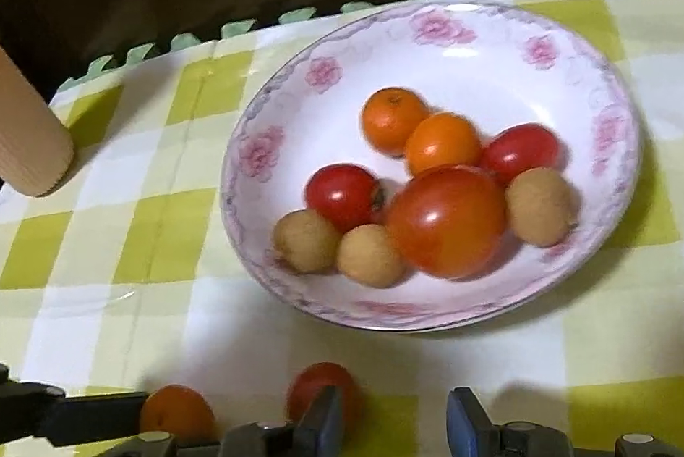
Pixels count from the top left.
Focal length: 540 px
If this photo were rotated 180 degrees, would the tan round fruit @ (542, 201) end up right of centre? No
Hit the tall pink ribbed cylinder @ (16, 143) sideways toward the farthest side edge of the frame. Which way is that, left or right? Right
